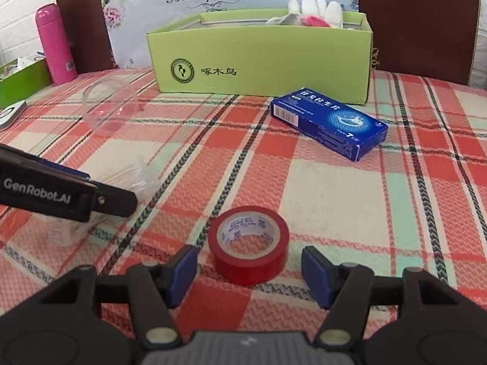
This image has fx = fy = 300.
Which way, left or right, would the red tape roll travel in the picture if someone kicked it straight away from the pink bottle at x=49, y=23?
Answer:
Right.
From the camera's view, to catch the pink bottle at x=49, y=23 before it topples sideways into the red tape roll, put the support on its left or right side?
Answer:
Right.
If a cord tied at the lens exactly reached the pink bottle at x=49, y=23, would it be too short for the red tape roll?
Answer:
No.
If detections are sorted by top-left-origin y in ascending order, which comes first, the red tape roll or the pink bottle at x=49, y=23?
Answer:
The pink bottle.
